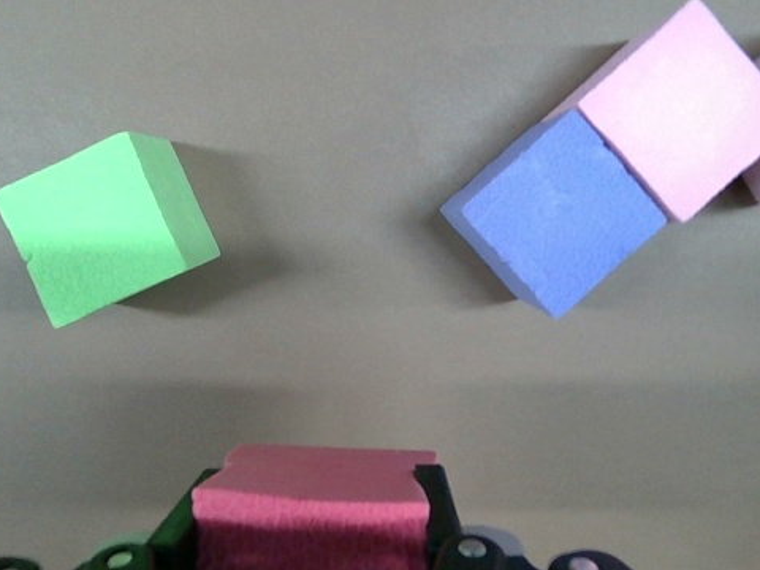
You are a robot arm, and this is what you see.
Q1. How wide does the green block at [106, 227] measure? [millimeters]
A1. approx. 75 mm

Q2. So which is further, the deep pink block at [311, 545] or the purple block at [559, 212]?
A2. the purple block

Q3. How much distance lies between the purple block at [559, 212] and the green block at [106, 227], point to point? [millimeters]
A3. approx. 173 mm

